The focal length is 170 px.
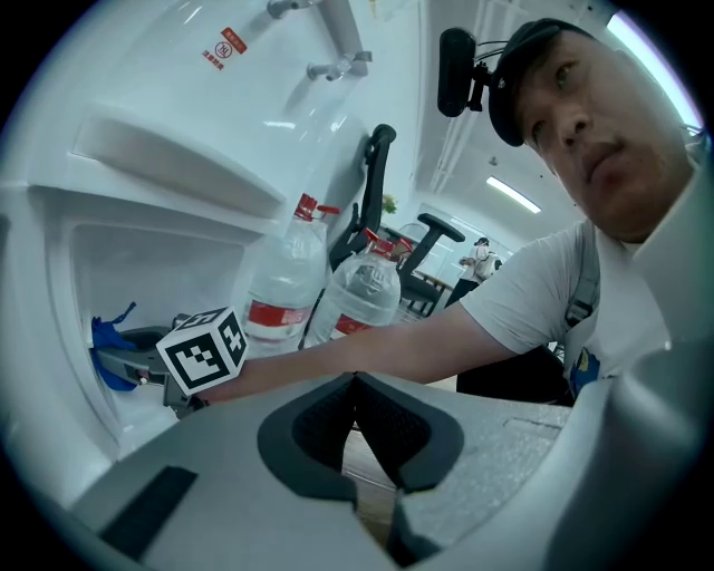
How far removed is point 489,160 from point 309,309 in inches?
105.81

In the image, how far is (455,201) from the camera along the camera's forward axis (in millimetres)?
2486

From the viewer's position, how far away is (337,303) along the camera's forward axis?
1.693ft

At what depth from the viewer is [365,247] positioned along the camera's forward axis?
0.644 m

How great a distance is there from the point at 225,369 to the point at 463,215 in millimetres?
3333

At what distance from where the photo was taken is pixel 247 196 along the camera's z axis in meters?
0.150

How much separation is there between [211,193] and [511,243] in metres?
3.787

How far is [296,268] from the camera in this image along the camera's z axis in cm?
37.3

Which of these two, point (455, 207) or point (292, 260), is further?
point (455, 207)

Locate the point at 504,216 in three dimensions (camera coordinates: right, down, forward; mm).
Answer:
(2482, -1173, 2178)

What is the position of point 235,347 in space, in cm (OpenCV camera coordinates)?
(-14.0, 7.0, 16.3)

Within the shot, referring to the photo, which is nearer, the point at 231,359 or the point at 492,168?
the point at 231,359

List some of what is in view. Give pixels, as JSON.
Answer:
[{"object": "cloth", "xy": [107, 340]}]

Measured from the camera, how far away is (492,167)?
5.198 feet

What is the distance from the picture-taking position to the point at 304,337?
604 mm

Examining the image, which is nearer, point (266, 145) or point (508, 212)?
point (266, 145)

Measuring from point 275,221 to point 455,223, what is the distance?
3130 mm

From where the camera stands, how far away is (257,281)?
0.342 m
